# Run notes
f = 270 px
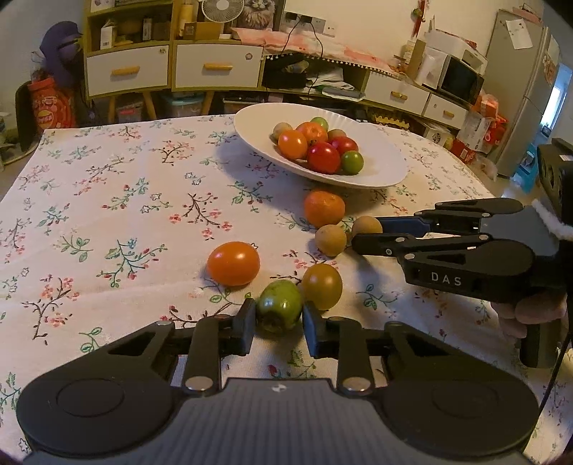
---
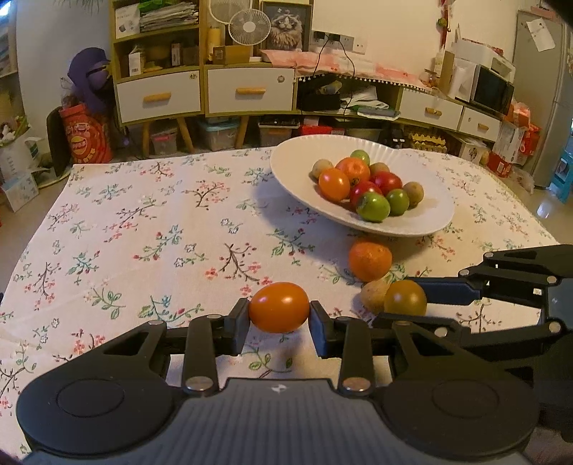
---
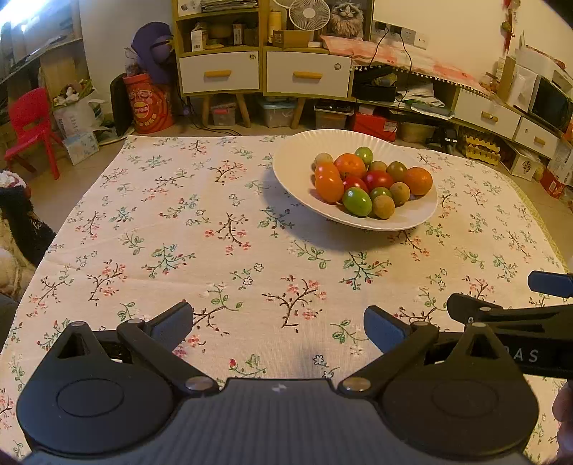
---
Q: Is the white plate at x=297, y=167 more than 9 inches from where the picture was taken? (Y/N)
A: Y.
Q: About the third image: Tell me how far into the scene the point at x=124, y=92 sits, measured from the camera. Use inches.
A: 41.2 inches.
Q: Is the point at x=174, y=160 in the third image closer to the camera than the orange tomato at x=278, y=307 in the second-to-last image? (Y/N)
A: N.
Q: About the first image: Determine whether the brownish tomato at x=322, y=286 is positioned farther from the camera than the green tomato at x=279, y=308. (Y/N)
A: Y.
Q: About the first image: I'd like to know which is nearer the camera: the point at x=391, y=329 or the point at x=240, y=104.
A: The point at x=391, y=329.
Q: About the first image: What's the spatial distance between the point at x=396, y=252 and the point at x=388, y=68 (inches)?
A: 56.1 inches.
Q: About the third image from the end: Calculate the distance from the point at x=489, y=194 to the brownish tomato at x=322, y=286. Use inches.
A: 17.9 inches.
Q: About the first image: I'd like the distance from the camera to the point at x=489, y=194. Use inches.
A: 15.3 inches.
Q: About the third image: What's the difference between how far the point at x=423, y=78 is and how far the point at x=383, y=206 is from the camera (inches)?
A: 27.3 inches.
